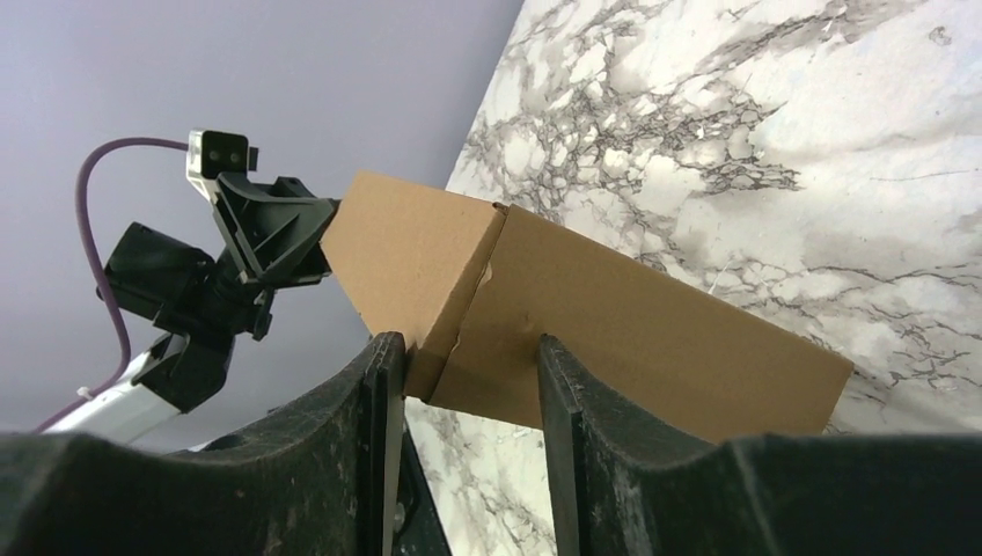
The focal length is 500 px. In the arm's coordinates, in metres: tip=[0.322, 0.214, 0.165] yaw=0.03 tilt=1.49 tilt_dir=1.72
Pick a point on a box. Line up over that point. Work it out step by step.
Box: at (461, 272)
Going straight down, the gripper lands at: (476, 344)
Error right in the picture ~ 0.013 m (as if seen from straight overhead; perspective puts the point's pixel left of the landing spot)
Error up in the picture ~ 0.014 m
Picture right, in the arm's axes = (cos(yaw), sin(yaw)) = (cos(0.03), sin(0.03)) = (1.000, 0.030)
Picture up, in the arm's axes = (-sin(yaw), cos(yaw)) = (-0.030, 1.000)
Move = error right * picture right + error up * picture up = 0.013 * (1.000, 0.030) + 0.014 * (-0.030, 1.000) = (0.013, 0.014) m
New position = tip + move = (0.322, 0.214) + (0.013, 0.014) = (0.335, 0.228) m
Distance to move = sqrt(0.013**2 + 0.014**2) = 0.019 m
Lined up before the move (within 0.02 m)? 0.019 < 0.02, so yes
